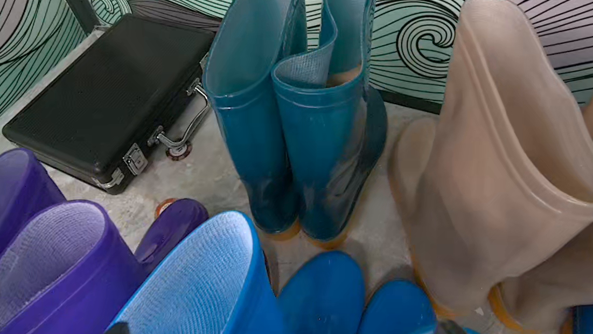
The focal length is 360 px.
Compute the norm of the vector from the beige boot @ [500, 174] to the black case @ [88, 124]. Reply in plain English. The distance is about 504 mm.
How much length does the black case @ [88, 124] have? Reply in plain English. I'd say 293 mm.
